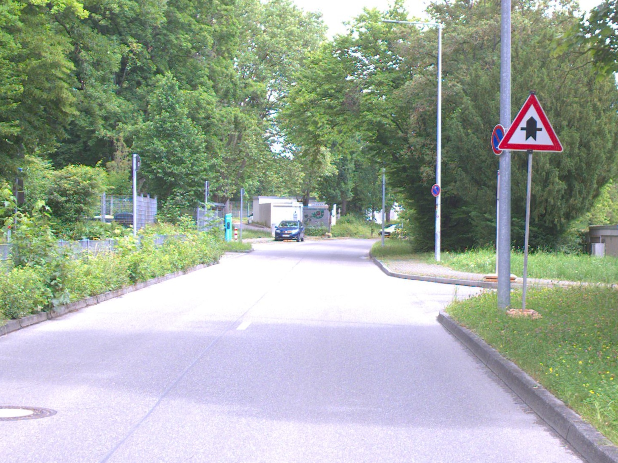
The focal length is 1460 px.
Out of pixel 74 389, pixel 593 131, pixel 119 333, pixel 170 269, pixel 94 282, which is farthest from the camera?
pixel 593 131

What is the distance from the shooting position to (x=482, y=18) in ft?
191

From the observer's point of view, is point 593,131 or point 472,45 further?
point 472,45

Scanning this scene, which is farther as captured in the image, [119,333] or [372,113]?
[372,113]

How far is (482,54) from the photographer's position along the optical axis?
193 feet

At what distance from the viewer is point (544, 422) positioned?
10.8 metres

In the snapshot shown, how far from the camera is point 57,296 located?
20.4 metres

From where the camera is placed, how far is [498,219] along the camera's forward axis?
53.8 meters

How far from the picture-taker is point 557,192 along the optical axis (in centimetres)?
5114

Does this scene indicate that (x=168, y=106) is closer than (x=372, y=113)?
No

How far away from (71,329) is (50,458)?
9807mm

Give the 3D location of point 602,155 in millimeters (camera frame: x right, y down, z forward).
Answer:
(10272, -2662, 50696)

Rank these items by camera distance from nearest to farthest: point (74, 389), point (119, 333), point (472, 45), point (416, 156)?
point (74, 389)
point (119, 333)
point (472, 45)
point (416, 156)

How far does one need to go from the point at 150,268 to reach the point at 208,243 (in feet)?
40.5

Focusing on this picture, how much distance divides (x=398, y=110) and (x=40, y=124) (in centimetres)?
2049

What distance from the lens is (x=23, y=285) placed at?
18720 millimetres

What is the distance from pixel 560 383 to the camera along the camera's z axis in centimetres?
1171

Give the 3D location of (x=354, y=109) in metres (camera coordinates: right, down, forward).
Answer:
(1.94, -5.25, 62.72)

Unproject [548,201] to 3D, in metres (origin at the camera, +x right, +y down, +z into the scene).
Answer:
(8.61, -1.07, 52.24)

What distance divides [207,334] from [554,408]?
785 centimetres

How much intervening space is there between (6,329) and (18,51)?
2153cm

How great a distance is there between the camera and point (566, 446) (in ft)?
32.0

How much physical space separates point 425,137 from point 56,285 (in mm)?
40640
